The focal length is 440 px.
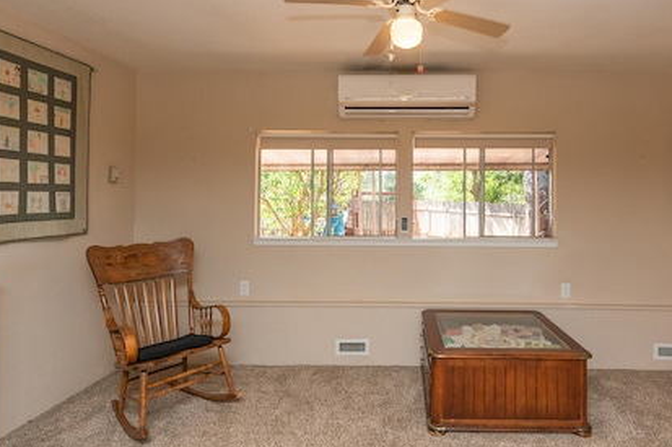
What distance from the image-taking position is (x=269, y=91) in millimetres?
3543

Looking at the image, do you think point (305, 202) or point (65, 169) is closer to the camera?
point (65, 169)

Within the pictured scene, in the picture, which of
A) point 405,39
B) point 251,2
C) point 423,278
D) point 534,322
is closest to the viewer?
point 405,39

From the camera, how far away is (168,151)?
12.2ft

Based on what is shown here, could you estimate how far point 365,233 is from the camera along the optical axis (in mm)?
3627

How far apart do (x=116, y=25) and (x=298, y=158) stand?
1.49 meters

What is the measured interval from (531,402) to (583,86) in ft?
7.68

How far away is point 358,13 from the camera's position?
2.28m

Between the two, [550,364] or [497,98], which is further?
[497,98]

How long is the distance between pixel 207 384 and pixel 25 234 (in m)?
1.43

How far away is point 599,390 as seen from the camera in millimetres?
2812

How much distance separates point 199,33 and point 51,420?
238 centimetres

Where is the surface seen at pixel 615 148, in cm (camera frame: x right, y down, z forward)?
(219, -58, 313)

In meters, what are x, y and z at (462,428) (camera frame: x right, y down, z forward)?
(0.71, 1.11, 2.43)

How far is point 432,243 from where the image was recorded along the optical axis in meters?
3.42

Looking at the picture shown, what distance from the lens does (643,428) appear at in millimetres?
2322

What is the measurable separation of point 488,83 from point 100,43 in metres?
2.70

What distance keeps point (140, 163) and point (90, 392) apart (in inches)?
65.1

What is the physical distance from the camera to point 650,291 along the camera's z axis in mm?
3152

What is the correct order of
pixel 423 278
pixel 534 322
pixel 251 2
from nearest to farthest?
pixel 251 2
pixel 534 322
pixel 423 278

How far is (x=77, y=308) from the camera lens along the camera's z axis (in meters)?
3.20

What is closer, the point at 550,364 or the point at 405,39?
the point at 405,39

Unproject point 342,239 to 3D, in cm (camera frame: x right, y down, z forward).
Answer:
(8, 12, 355)
